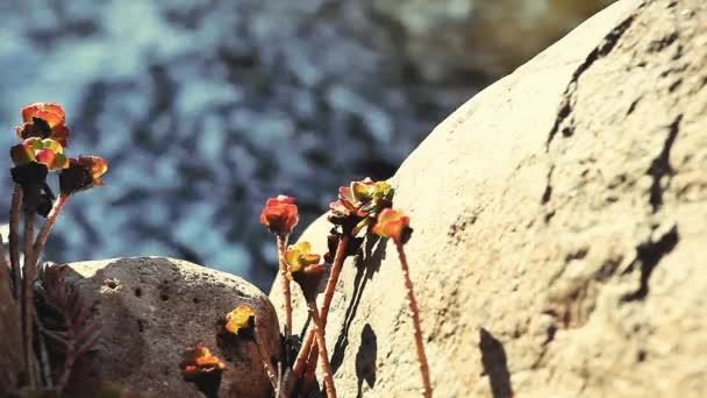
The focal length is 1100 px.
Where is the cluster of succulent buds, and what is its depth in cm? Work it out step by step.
Location: (49, 157)
Endpoints: (31, 104), (64, 194)
Apparent size = √((64 − 31)² + (194 − 104)²) = 96 px
Real size ≈ 3.3 cm
Depth = focal length × real size ÷ apparent size = 1100 × 3.3 ÷ 96 = 37.8 cm
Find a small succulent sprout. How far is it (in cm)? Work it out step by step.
Location: (361, 204)
Endpoints: (331, 221), (390, 185)
Apparent size = √((390 − 331)² + (221 − 185)²) = 69 px
Real size ≈ 2.5 cm
Depth = focal length × real size ÷ apparent size = 1100 × 2.5 ÷ 69 = 39.9 cm
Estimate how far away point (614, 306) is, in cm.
31.2
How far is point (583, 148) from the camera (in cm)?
33.6
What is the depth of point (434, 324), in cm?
35.5
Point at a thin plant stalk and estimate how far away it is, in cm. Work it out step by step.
Location: (29, 285)
Endpoints: (29, 383), (59, 194)
Apparent size = √((59 − 29)² + (383 − 194)²) = 191 px
Real size ≈ 6.2 cm
Depth = focal length × real size ÷ apparent size = 1100 × 6.2 ÷ 191 = 35.7 cm
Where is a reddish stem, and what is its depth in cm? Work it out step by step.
Location: (28, 298)
Endpoints: (28, 212), (30, 384)
Apparent size = √((30 − 28)² + (384 − 212)²) = 172 px
Real size ≈ 5.5 cm
Depth = focal length × real size ÷ apparent size = 1100 × 5.5 ÷ 172 = 35.2 cm
